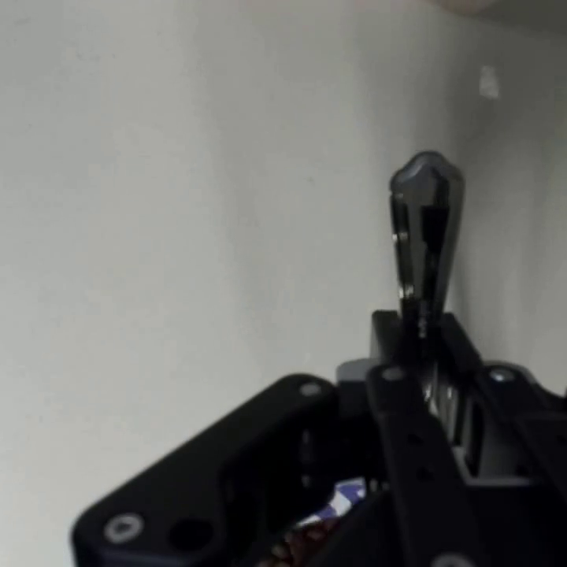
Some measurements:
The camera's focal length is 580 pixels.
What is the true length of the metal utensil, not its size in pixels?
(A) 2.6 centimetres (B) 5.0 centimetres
(B)
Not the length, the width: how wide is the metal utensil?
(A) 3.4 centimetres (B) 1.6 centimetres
(B)
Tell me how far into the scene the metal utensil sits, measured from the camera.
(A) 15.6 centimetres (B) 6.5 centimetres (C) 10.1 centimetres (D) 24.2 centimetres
(A)
